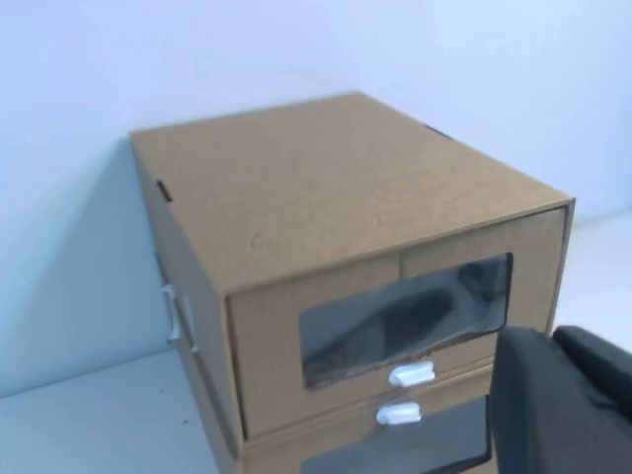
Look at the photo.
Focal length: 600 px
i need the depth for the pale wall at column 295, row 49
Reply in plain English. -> Around 63.5 centimeters.
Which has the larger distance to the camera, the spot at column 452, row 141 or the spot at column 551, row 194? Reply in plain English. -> The farther one is the spot at column 452, row 141.
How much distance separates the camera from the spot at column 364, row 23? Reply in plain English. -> About 65.2 centimeters.
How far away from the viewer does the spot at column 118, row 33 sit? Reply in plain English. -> Around 56.1 centimeters.
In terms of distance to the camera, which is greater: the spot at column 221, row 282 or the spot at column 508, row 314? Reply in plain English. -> The spot at column 508, row 314 sits farther back.
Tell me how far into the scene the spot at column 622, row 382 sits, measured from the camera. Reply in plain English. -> Roughly 9.3 centimeters.
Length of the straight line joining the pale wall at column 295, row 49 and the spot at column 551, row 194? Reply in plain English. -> Roughly 31.2 centimeters.
